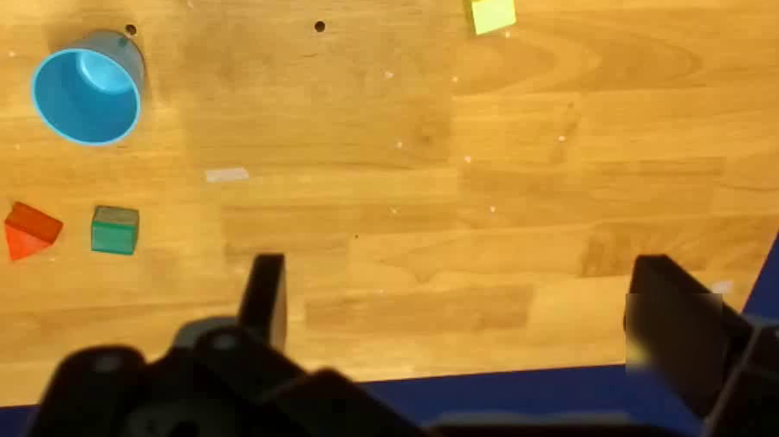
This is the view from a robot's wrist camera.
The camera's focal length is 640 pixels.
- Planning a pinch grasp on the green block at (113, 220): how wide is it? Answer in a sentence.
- In reality, the green block at (113, 220) is 0.041 m wide.
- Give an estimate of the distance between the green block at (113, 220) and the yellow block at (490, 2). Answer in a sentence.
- Between the green block at (113, 220) and the yellow block at (490, 2), the distance is 0.385 m.
